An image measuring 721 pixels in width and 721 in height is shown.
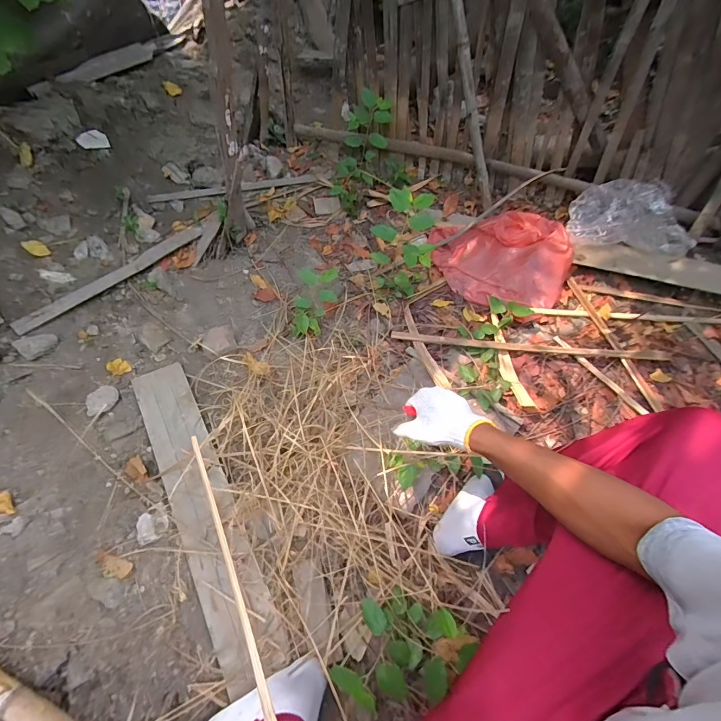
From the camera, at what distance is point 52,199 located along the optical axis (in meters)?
1.050

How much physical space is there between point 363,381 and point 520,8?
3.170ft

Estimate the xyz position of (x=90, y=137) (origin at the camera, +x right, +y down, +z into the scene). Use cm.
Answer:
(-77.6, -64.3, 110.3)

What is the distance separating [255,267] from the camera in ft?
3.580

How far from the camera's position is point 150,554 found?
27.36 inches

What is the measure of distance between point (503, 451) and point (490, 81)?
1.069 metres

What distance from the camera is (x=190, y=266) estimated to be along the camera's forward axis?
41.52 inches

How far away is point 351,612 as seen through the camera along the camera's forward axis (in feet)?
2.245

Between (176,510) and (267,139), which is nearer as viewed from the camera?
(176,510)

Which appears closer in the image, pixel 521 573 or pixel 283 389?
pixel 521 573

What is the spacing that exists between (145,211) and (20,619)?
970 mm

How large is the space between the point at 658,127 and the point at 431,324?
2.699ft

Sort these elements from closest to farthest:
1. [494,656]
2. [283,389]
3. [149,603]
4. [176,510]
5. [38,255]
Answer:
[494,656]
[149,603]
[176,510]
[283,389]
[38,255]

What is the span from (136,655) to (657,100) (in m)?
1.699

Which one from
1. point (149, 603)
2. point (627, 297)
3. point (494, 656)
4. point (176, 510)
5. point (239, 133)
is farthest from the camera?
point (239, 133)

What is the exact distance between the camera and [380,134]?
49.17 inches

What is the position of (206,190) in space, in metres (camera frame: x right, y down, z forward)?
(-0.480, -0.527, 1.191)

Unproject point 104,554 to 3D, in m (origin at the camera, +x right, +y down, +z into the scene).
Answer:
(-0.461, 0.348, 0.690)

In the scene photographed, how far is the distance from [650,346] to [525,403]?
0.399 meters

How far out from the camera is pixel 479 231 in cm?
114.5

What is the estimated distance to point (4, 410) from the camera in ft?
2.545

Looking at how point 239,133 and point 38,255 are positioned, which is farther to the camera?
point 239,133

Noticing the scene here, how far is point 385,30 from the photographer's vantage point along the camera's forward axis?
106.2 centimetres
